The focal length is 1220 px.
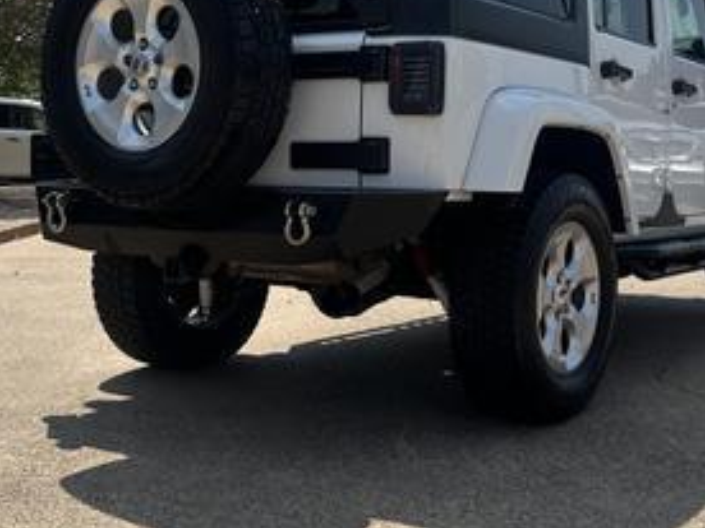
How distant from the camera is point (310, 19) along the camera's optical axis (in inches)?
172

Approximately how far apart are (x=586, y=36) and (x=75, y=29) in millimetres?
2120

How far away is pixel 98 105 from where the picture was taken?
4362mm

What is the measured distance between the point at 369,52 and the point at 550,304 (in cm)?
125

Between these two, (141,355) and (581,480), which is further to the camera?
(141,355)

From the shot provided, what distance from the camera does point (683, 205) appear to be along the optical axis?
6.18 meters

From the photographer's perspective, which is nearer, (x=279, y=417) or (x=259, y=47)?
(x=259, y=47)

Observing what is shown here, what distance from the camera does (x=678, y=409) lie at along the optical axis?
500 cm

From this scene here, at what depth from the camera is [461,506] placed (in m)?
3.76

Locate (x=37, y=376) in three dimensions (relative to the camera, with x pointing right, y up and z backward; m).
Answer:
(-1.46, -0.52, -5.73)

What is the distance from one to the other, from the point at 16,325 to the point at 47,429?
106 inches

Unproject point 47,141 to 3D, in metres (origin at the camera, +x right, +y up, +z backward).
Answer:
(-1.20, 0.49, -4.83)

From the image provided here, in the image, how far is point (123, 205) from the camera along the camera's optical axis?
4.29m

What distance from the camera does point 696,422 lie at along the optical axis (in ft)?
15.7

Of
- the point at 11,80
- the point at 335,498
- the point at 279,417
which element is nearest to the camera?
the point at 335,498

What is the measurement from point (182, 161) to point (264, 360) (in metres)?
2.25

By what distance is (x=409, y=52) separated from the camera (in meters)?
4.03

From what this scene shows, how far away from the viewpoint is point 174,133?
13.3ft

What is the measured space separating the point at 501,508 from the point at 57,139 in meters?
2.05

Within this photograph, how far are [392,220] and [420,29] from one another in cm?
65

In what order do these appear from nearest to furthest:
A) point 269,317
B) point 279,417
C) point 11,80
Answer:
point 279,417 → point 269,317 → point 11,80

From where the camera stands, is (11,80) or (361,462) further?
(11,80)

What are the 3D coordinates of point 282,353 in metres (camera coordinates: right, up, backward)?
(-0.36, -0.46, -6.34)
